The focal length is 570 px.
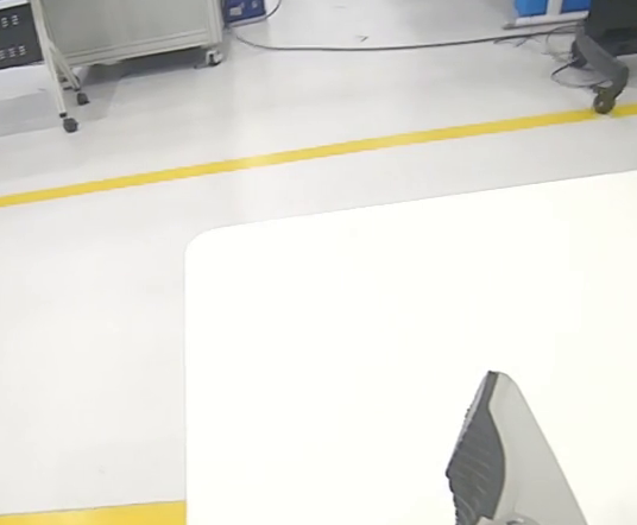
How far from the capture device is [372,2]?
3.98 meters

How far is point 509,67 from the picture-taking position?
287.1 cm

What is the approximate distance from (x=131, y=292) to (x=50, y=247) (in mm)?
464

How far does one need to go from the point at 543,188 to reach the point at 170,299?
50.20 inches

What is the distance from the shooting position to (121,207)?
2.10 metres

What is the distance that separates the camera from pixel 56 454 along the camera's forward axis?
3.977 feet

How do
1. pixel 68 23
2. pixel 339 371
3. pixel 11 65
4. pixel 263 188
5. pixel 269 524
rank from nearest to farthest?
pixel 269 524 → pixel 339 371 → pixel 263 188 → pixel 11 65 → pixel 68 23

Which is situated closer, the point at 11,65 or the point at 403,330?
the point at 403,330

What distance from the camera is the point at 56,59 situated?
288.9 cm

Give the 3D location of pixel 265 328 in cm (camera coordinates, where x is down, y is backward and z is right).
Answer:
(4.9, -42.5, -3.9)

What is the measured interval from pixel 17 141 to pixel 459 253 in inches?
111.80

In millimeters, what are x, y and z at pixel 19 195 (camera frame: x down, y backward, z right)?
(-304, -2290, -1261)

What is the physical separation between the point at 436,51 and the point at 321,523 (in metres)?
3.10

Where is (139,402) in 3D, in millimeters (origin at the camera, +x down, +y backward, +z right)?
(342, -1339, -438)

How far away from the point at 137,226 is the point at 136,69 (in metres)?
1.83

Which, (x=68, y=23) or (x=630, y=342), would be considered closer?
(x=630, y=342)

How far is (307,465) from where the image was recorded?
32.8 cm

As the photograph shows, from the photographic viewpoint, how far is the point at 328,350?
40.3 cm

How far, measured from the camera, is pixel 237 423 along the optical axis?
0.35m

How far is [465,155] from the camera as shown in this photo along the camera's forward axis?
224.8cm

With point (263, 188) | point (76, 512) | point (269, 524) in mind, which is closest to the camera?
point (269, 524)

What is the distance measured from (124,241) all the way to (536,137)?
5.060 feet

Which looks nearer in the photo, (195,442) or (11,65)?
(195,442)
